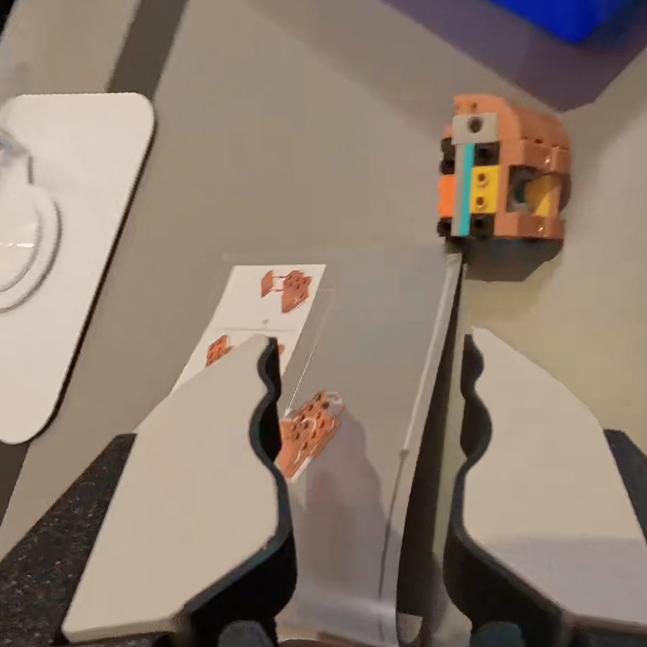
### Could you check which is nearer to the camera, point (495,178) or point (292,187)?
point (495,178)

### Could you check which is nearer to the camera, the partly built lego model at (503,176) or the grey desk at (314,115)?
partly built lego model

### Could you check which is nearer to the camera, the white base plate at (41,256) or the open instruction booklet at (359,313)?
open instruction booklet

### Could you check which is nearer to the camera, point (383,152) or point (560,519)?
point (560,519)

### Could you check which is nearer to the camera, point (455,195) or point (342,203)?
point (455,195)

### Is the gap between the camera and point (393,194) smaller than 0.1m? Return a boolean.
False

